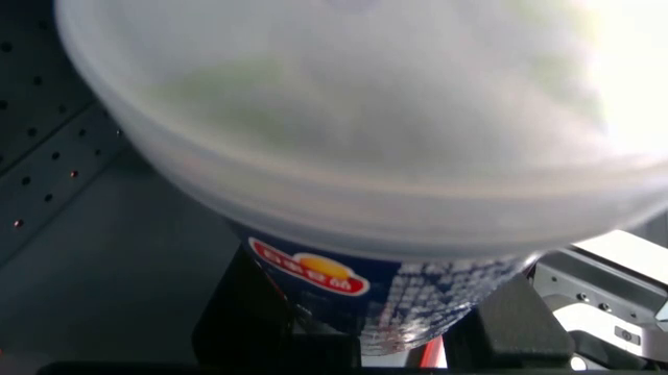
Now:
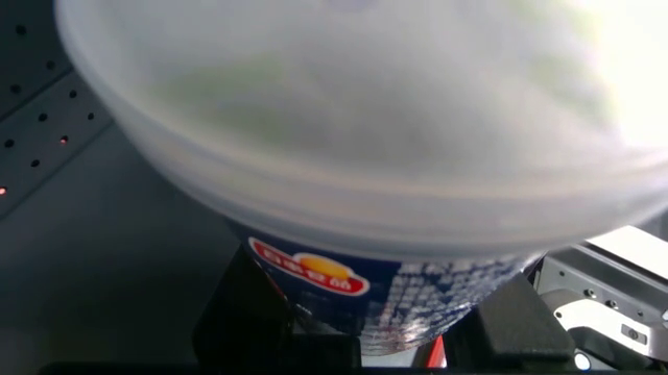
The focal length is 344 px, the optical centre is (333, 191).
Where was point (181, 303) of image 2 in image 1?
[184, 322]
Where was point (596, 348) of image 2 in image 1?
[591, 351]
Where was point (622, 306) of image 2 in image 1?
[615, 309]
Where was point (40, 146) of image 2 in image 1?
[52, 182]
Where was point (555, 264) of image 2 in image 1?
[547, 270]
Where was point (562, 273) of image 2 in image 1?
[554, 278]
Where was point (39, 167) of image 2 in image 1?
[51, 201]
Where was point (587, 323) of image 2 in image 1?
[580, 326]
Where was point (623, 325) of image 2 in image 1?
[616, 327]
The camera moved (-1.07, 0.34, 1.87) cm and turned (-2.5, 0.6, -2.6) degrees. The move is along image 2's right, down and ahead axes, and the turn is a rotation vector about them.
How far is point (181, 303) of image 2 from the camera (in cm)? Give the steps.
Same point in image 1: (184, 322)
Lens distortion: small
Corrected for the turn = (184, 322) rotated by (2.5, -0.6, 2.6) degrees = (177, 299)
Parallax in x = 177 - 181 = -4 px, too small to triangulate
Estimated depth ≈ 22.0 cm
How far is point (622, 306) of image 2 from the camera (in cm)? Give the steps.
Same point in image 1: (615, 309)
Lens distortion: small
Corrected for the turn = (615, 309) rotated by (2.5, -0.6, 2.6) degrees = (600, 304)
Parallax in x = 600 - 622 = -22 px
Pixels from centre = 600 - 333 = 267 px
Depth = (focal length × move right - pixels from centre × move ahead) / parallax = (344 × (-1.07) - 267 × 1.87) / (-22) = (-368.08 - 499.29) / (-22) = -867.37 / (-22) = 39.4 cm
